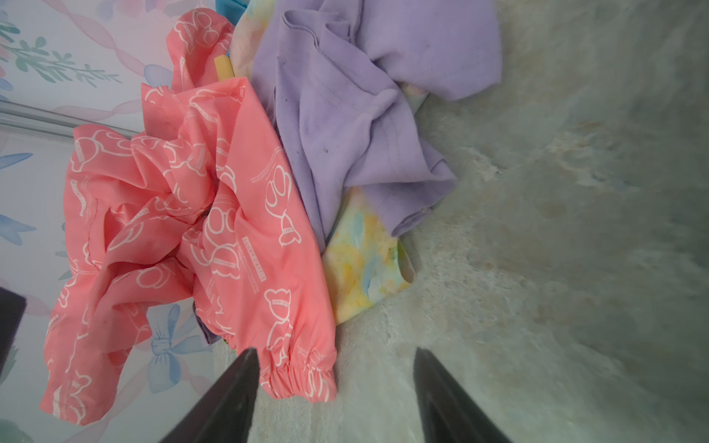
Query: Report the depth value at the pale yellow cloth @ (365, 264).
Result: 0.184 meters.
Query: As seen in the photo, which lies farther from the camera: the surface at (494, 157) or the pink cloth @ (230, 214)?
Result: The pink cloth @ (230, 214).
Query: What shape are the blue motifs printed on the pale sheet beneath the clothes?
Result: ribbon bows
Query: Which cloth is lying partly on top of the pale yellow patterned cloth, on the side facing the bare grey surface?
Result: the lilac cloth
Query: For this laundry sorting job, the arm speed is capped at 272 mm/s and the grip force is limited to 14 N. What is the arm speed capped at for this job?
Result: 272 mm/s
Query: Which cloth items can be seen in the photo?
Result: coral-pink, lilac, pale yellow and teal cloths, and a patterned sheet
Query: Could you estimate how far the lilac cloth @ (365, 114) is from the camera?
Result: 0.157 meters.
